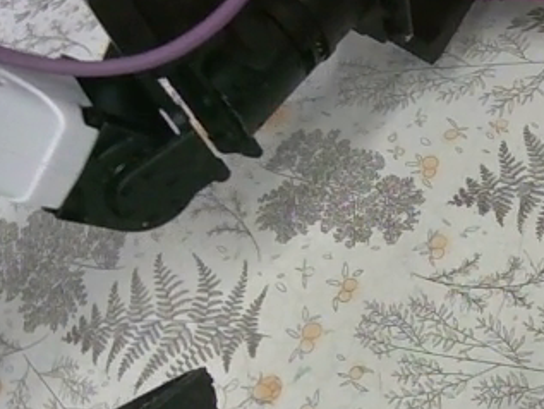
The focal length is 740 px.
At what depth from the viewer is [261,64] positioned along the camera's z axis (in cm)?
39.0

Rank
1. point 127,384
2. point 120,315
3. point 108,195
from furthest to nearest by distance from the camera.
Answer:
point 120,315
point 127,384
point 108,195

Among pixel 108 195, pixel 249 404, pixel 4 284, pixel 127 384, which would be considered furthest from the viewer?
pixel 4 284

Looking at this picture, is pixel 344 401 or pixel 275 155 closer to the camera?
pixel 344 401

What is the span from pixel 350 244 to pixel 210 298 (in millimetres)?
102

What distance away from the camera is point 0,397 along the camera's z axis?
0.548 m

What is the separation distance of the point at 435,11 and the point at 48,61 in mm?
238

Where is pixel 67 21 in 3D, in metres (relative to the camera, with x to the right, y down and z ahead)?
(-0.178, -0.162, 0.749)

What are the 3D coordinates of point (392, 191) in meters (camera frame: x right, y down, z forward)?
(0.078, -0.009, 0.481)

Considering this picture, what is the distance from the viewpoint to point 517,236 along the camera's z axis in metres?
0.422

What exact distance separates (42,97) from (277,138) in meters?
0.222

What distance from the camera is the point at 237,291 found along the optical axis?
0.498 meters

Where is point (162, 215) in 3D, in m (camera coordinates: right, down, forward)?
(-0.054, 0.007, 0.405)

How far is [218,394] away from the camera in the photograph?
46.3 centimetres

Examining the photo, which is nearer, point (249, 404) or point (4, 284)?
point (249, 404)

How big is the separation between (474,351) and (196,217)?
23.3 centimetres

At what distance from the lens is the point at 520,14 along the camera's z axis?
0.507m

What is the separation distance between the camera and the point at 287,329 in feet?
1.524

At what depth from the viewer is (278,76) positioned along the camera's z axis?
1.311ft

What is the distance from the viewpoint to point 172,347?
0.499 meters

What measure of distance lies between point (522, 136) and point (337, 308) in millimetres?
159

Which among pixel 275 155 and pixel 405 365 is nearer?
pixel 405 365

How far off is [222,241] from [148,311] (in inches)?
2.69
